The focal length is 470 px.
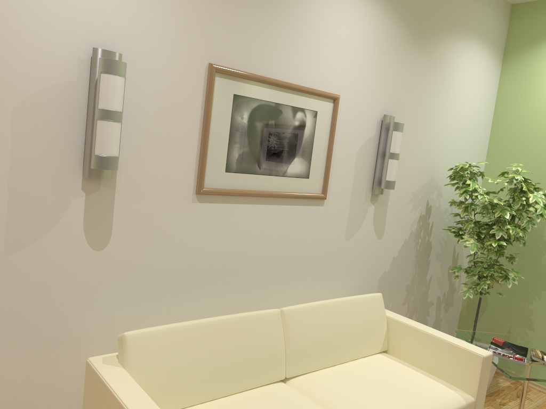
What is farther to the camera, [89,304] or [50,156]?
[89,304]

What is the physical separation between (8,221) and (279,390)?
1.56 meters

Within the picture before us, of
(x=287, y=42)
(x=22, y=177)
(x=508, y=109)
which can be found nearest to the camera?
(x=22, y=177)

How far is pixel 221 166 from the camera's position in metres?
2.63

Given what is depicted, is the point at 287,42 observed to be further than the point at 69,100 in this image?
Yes

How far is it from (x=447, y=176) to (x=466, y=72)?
90cm

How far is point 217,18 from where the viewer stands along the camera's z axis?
2474 mm

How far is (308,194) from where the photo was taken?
3.06 meters

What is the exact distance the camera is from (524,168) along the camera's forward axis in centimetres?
421

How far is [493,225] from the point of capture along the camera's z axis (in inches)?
158

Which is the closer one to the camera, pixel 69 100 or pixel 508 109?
pixel 69 100

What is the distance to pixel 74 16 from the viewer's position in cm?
204

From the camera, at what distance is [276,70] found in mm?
2770

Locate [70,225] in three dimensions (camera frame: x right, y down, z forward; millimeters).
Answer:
(-933, 97, 2173)

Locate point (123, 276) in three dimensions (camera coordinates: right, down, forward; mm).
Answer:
(-750, 364, 2379)

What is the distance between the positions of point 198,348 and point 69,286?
673 mm

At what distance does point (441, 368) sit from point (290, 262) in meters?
1.13

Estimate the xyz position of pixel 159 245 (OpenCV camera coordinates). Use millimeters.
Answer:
(-593, 216, 2476)

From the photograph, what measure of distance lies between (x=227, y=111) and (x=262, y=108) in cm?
24

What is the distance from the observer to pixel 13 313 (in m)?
2.08

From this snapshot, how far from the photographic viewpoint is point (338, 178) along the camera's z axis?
3251 mm

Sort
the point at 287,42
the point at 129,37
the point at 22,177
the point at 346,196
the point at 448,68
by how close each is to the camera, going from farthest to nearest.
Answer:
1. the point at 448,68
2. the point at 346,196
3. the point at 287,42
4. the point at 129,37
5. the point at 22,177

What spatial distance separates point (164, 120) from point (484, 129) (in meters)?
3.22
